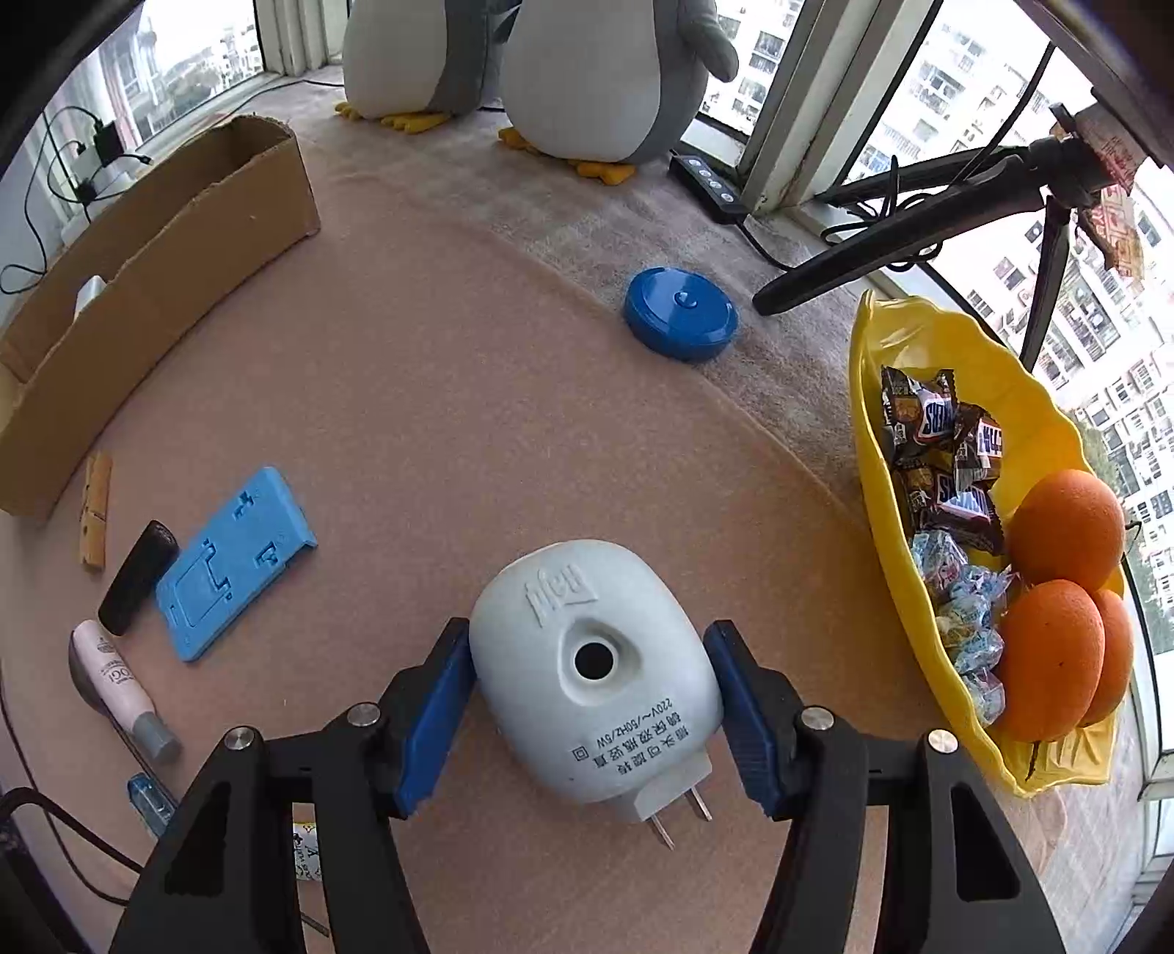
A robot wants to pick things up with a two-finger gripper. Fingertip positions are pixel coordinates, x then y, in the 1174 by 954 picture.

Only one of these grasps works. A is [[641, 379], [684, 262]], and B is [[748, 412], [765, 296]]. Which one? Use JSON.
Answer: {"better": "A", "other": "misses"}

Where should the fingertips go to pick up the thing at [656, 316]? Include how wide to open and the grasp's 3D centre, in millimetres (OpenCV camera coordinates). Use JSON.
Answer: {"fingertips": [[604, 287], [751, 350]], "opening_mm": 71, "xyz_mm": [39, -85, 183]}

